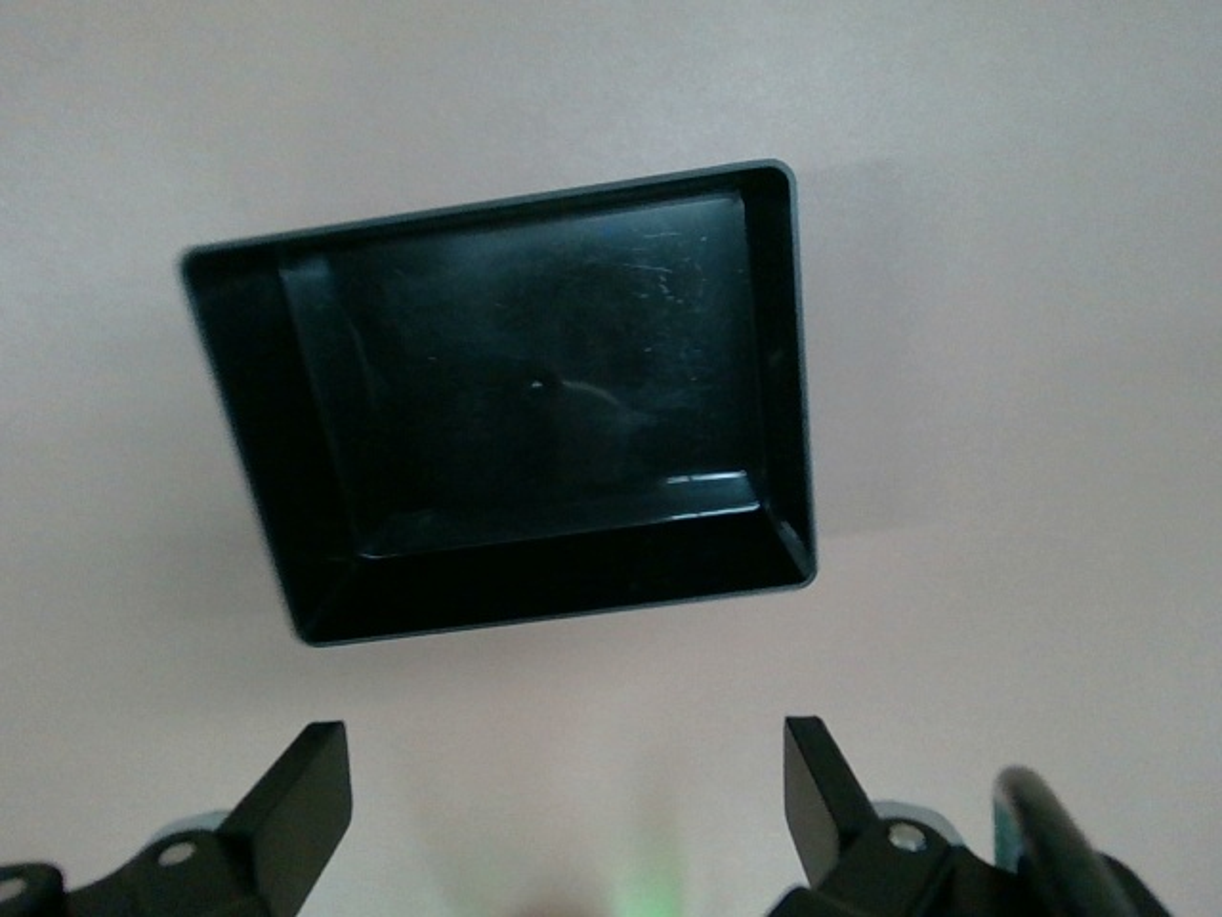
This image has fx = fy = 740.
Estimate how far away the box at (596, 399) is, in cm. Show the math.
Physical size ~ 32.3 cm
Opposite edges: (236, 448), (804, 371)
Size in pixels = sqrt((804 - 236)**2 + (448 - 371)**2) = 573 px
Distance = focal length * physical size / size in pixels = 740 * 32.3 / 573 = 41.7 cm
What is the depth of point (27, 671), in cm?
57.9
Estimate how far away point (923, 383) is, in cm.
49.6
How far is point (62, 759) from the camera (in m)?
0.607
